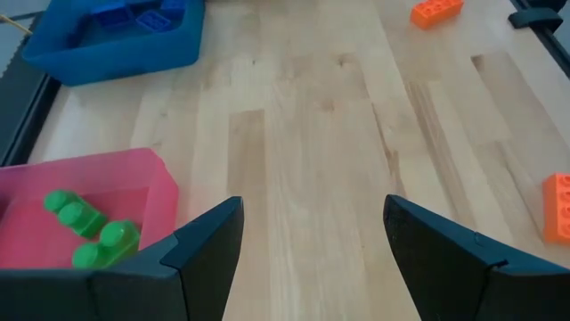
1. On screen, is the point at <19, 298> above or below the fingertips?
Below
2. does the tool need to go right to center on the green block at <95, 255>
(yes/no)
No
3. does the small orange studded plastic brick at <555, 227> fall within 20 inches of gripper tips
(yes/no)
Yes
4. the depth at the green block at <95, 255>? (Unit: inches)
11.3
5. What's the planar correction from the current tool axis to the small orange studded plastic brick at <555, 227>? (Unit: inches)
9.0 right, 3.4 down
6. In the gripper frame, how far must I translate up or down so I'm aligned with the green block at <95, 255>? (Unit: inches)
5.1 down
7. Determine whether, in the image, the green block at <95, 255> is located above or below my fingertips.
Below
